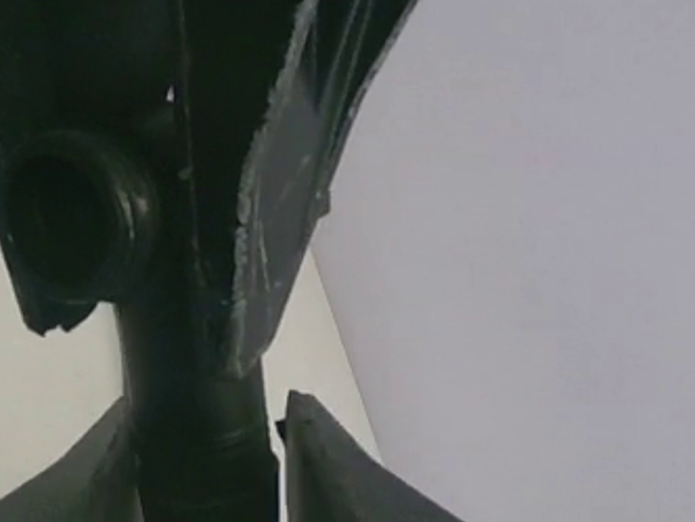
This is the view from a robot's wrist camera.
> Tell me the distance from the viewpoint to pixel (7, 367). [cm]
37.3cm
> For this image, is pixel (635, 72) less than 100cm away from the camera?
Yes
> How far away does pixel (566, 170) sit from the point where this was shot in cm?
65.9cm
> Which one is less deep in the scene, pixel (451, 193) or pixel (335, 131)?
Pixel (335, 131)
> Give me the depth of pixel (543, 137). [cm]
66.1cm
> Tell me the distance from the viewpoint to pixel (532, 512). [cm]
70.0cm
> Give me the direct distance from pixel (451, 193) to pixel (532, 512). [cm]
27.4cm
